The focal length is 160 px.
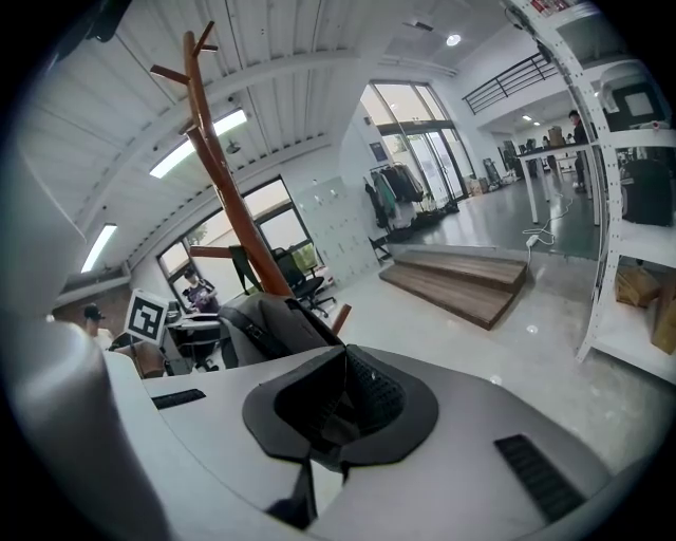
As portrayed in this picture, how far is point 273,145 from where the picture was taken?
2.229 meters

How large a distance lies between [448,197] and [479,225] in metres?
2.794

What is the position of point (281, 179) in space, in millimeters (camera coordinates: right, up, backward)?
(-1303, 1859, -2868)

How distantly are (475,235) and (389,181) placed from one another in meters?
1.890

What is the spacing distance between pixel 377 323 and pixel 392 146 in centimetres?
418.1

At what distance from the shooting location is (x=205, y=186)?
2.162m

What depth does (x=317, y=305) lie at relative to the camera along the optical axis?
229.9 centimetres

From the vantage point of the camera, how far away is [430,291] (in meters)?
1.473

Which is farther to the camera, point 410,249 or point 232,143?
point 410,249

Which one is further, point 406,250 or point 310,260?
point 310,260

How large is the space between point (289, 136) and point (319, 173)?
2.895 feet

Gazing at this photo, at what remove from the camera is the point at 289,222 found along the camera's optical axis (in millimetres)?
3134

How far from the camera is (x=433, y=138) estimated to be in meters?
3.561

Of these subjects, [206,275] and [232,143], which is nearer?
[232,143]

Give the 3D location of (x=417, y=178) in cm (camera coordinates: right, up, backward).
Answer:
(188.9, 241.8, -363.8)

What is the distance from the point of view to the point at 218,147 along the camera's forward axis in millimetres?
172

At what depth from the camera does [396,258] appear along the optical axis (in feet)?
8.277

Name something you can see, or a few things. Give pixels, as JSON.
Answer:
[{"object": "backpack", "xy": [264, 323]}]
